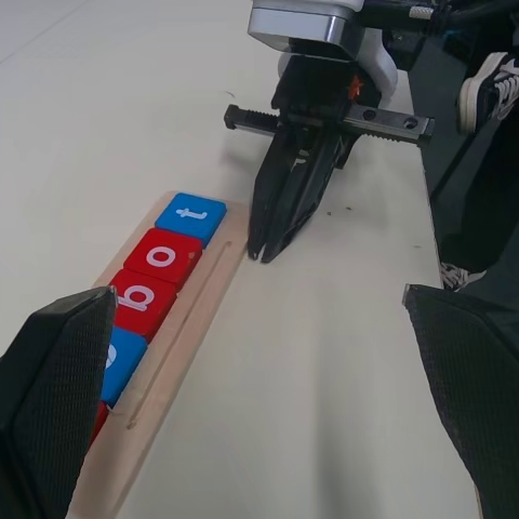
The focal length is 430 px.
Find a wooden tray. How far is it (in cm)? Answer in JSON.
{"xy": [117, 453], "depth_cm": 15.3}
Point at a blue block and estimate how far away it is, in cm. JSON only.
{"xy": [189, 215], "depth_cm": 23.1}
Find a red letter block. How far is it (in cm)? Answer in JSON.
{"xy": [165, 254], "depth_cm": 21.0}
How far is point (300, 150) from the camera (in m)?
0.237
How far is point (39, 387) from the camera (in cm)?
6.4
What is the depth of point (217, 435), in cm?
16.4
